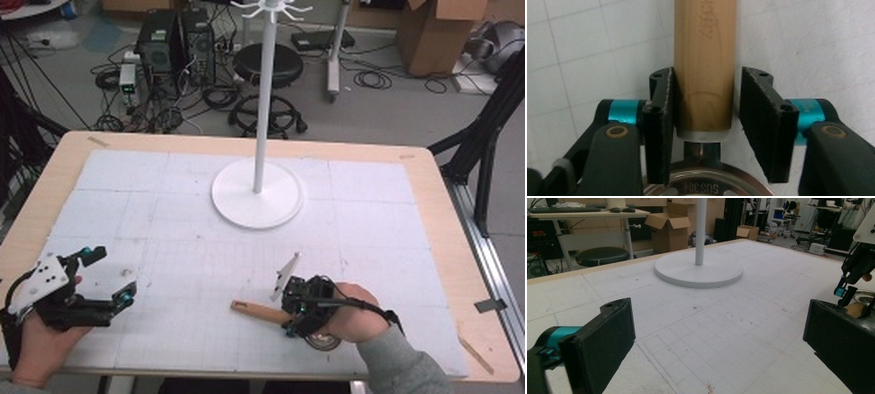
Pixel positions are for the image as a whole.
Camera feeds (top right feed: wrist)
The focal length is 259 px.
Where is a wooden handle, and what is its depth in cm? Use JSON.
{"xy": [705, 13], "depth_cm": 8.6}
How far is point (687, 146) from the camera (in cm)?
8.8
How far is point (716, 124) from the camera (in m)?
0.09
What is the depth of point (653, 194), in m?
0.09
